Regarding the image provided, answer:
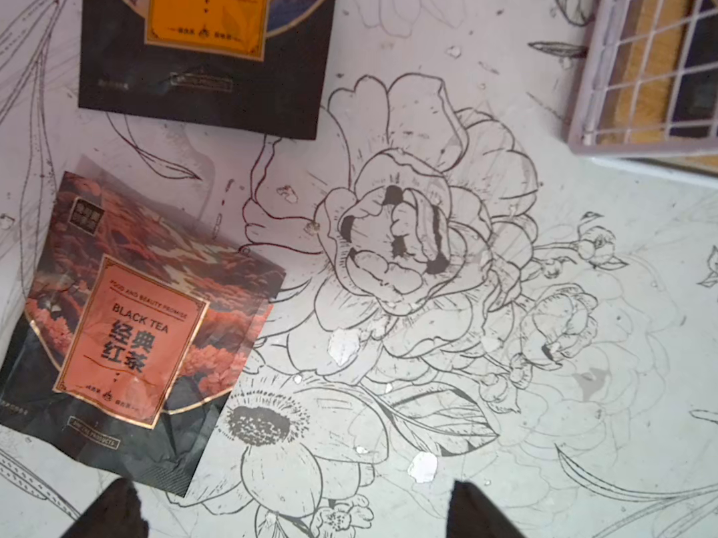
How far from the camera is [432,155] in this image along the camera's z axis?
0.521 feet

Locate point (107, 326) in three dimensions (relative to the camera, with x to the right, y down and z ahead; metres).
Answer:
(-0.085, 0.018, 0.141)

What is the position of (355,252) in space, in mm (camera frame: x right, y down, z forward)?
(-2, -6, 160)

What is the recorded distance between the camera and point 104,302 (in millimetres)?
140

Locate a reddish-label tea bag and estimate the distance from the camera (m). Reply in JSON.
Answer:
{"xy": [135, 330], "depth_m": 0.143}

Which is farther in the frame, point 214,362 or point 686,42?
point 214,362

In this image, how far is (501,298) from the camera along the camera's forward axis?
0.175m

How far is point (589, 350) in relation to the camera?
186mm

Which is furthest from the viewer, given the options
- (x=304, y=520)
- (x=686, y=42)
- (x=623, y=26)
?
(x=304, y=520)

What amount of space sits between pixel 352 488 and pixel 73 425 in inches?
4.15

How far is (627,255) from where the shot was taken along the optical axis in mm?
181

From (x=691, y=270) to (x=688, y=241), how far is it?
0.010m

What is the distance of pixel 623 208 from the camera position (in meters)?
0.177

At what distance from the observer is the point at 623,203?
17.6 centimetres

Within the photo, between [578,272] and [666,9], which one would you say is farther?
[578,272]

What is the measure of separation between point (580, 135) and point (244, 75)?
0.367 feet

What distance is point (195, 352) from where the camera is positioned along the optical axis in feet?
0.496
